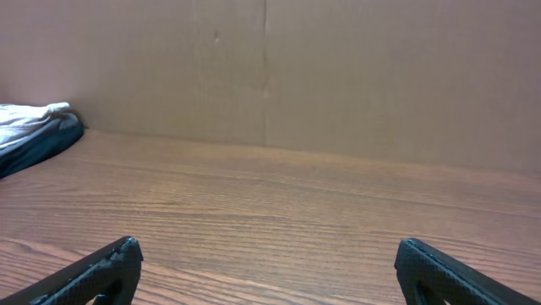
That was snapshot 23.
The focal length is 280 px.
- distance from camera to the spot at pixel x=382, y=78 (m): 0.539
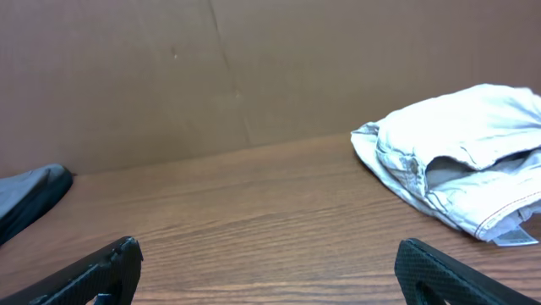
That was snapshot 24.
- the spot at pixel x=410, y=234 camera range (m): 0.325
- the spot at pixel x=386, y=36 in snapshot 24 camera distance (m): 0.520
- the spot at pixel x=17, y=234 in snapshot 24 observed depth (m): 0.513
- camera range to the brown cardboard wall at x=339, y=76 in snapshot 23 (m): 0.551
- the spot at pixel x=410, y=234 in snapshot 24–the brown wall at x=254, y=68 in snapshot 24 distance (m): 0.410
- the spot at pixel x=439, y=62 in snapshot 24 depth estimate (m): 0.536
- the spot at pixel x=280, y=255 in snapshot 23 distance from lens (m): 0.345
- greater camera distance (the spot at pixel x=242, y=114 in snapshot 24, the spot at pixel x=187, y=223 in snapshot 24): spot at pixel x=242, y=114 in snapshot 24
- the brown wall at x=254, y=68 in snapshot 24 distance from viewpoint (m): 0.562
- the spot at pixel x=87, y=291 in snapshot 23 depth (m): 0.068
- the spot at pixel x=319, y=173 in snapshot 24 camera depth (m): 0.487
